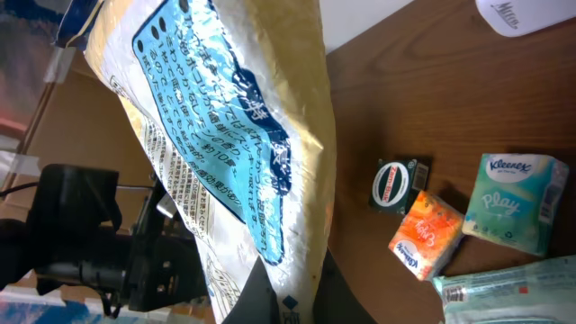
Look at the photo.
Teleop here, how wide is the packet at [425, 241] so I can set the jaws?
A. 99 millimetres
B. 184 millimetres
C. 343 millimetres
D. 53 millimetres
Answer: D
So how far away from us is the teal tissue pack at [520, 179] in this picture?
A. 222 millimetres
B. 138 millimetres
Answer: A
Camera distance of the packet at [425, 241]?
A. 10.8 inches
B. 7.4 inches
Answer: A
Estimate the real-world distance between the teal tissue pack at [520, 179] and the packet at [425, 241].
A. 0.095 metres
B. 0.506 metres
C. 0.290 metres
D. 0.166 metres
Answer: A
